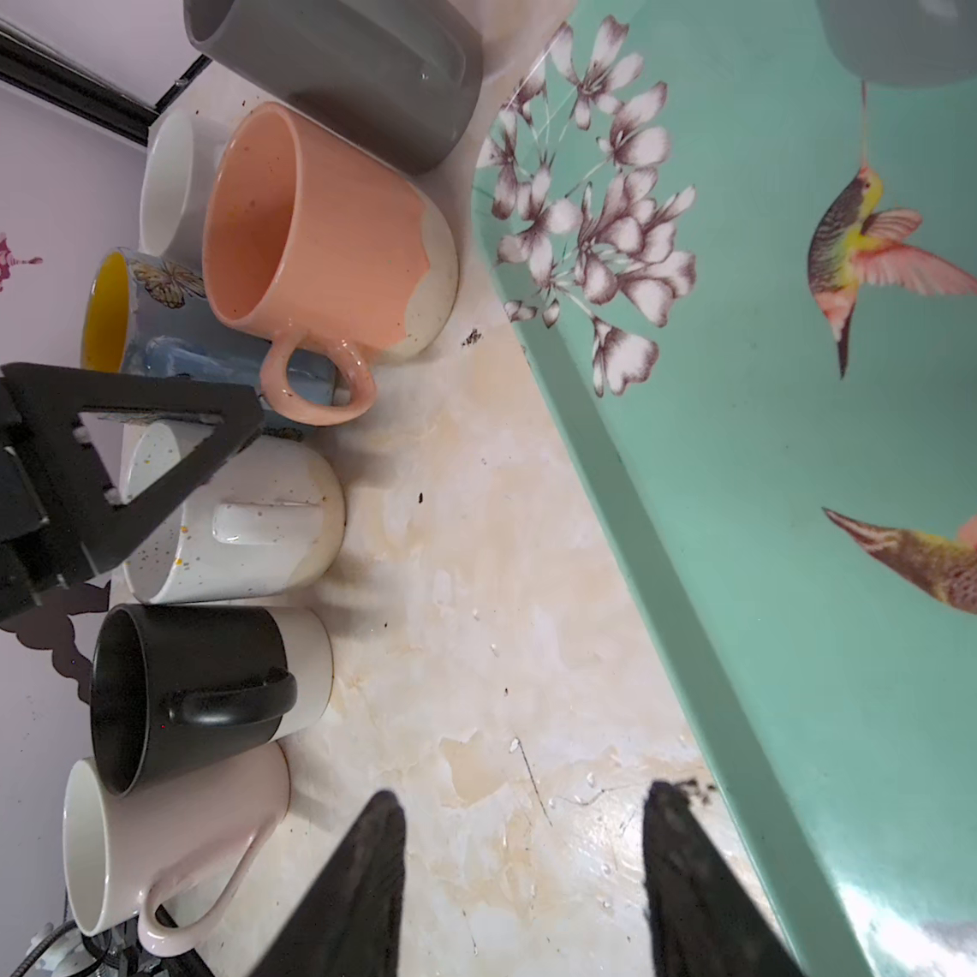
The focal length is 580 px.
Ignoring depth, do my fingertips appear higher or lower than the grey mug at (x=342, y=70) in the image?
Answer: lower
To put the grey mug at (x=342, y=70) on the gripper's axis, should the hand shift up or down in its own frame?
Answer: up
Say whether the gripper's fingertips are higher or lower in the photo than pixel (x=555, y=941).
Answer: higher
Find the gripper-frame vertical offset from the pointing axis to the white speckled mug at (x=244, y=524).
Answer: down by 0.053m
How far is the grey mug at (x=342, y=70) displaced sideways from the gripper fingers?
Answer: left by 0.073m
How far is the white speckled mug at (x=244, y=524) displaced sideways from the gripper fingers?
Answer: left by 0.129m
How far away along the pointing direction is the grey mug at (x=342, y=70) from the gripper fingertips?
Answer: ~0.242m
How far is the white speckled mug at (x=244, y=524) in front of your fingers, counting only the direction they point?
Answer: ~0.181m
